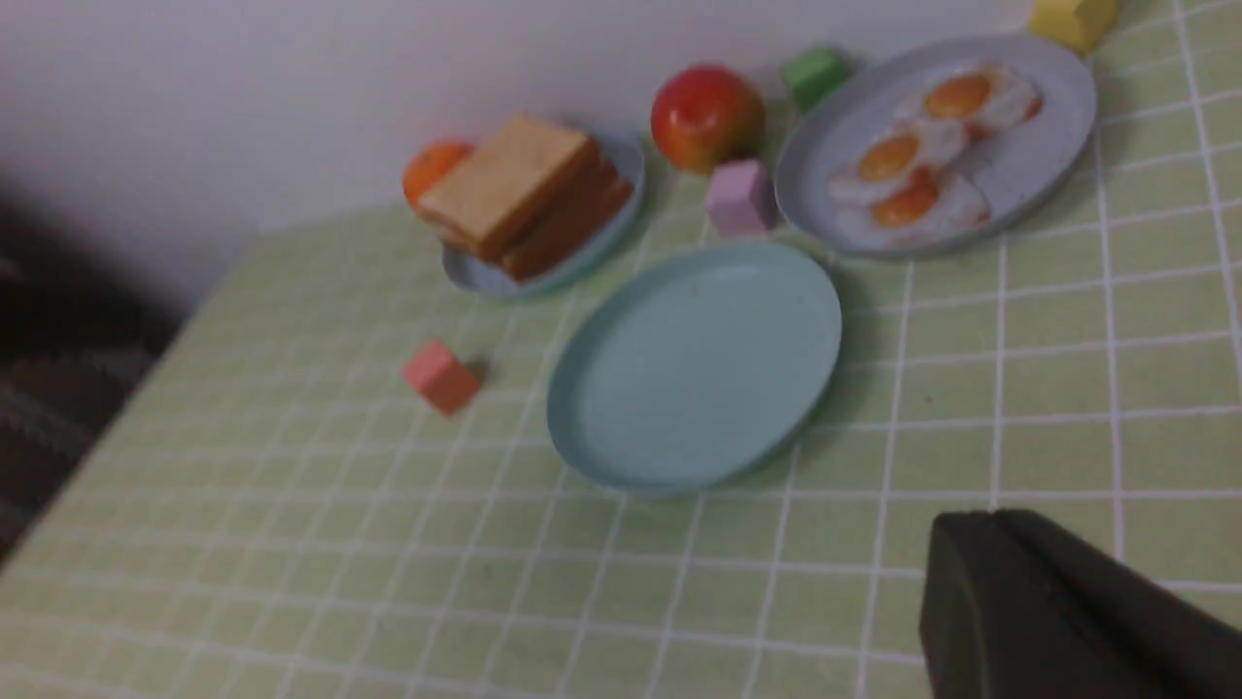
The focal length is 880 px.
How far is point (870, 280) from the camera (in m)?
0.506
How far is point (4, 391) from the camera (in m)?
1.020
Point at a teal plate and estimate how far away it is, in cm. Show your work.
Pixel: (692, 372)
Edge pixels: (551, 437), (838, 303)
Apparent size = √((838 − 551)² + (437 − 303)²) = 317 px
True size ≈ 18.7 cm
Depth = focal length × true size / apparent size = 880 × 18.7 / 317 = 51.9 cm
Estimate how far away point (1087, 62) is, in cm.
52.5
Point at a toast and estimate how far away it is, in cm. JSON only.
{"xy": [498, 190], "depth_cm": 65.5}
